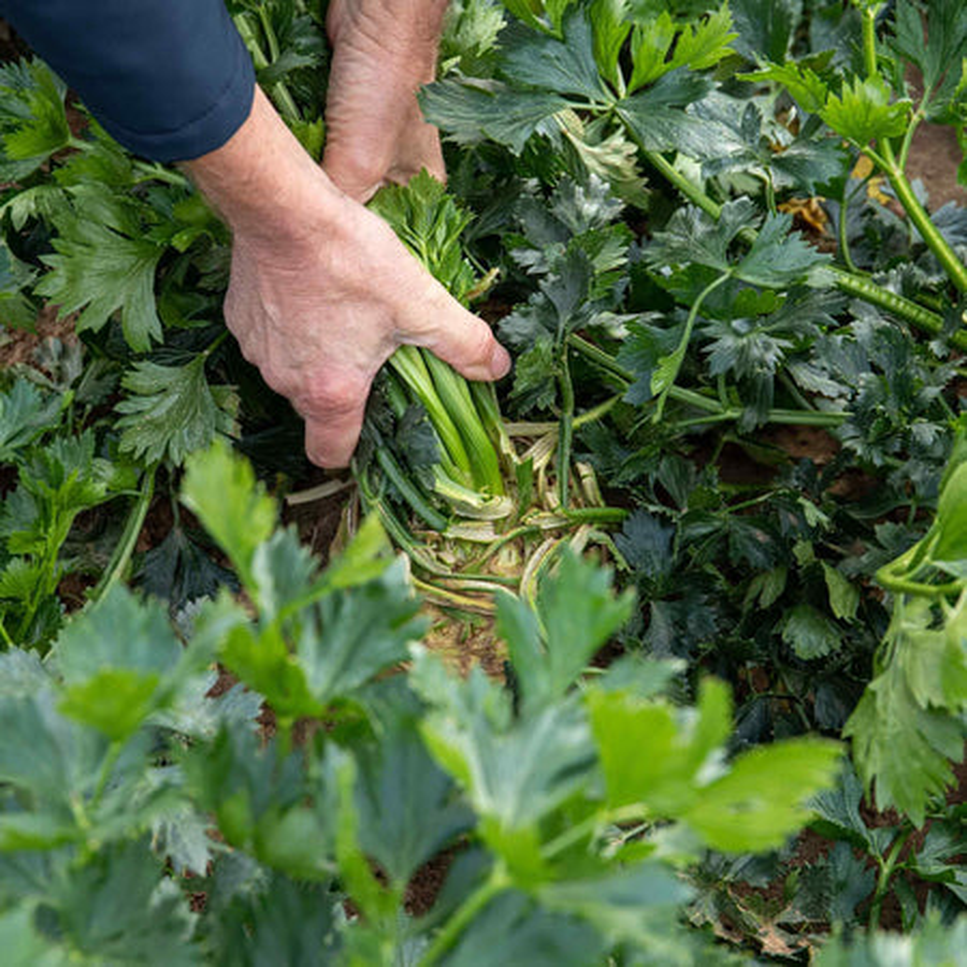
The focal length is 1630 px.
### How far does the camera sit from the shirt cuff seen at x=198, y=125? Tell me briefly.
The z-distance from the camera to the shirt cuff seen at x=198, y=125 is 85.3 centimeters.

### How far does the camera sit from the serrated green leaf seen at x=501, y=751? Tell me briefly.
The z-distance from the camera to the serrated green leaf seen at x=501, y=751 is 60.0 centimeters.

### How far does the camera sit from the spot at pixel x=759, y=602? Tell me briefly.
The z-distance from the camera to the spot at pixel x=759, y=602 is 101.2 centimeters.

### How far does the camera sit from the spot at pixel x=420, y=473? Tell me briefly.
The z-distance from the camera to the spot at pixel x=420, y=473 is 96.9 centimeters.

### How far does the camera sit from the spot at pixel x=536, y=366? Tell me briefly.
The z-distance from the camera to the spot at pixel x=536, y=366 is 96.5 centimeters.

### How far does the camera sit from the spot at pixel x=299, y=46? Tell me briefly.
The z-distance from the camera to the spot at pixel x=299, y=46 is 98.4 centimeters.

